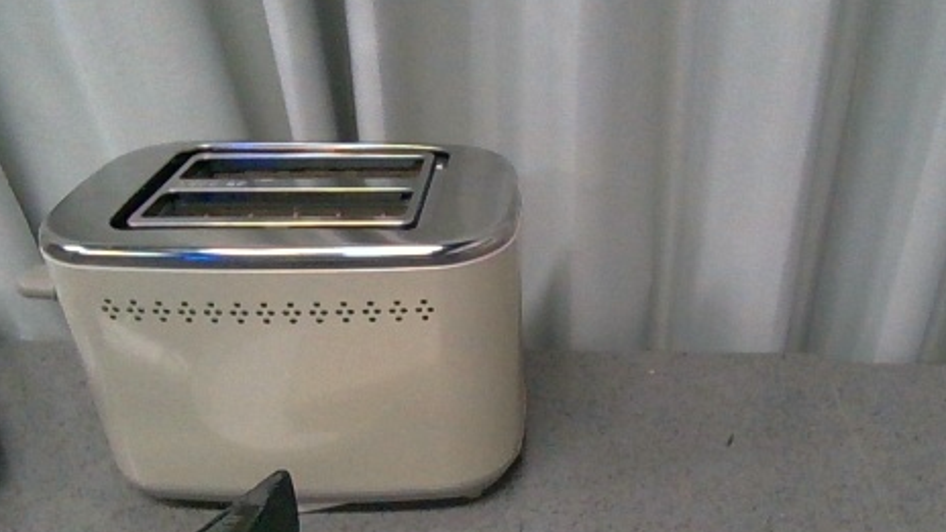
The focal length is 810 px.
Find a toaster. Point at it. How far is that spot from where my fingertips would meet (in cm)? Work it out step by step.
Where the fingertips would meet: pixel (611, 494), depth: about 10.0 cm
Toaster: pixel (298, 310), depth: about 40.9 cm
Ahead = object depth - fingertip depth = 40.9 - 10.0 = 30.9 cm
Right of the fingertips: about -13.3 cm
Down from the fingertips: about -2.3 cm
Distance = sqrt(ahead^2 + right^2 + down^2) = sqrt(30.9^2 + (-13.3)^2 + (-2.3)^2) = 33.7 cm
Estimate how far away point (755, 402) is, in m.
0.59
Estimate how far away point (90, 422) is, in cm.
56.1
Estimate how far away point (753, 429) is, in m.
0.56
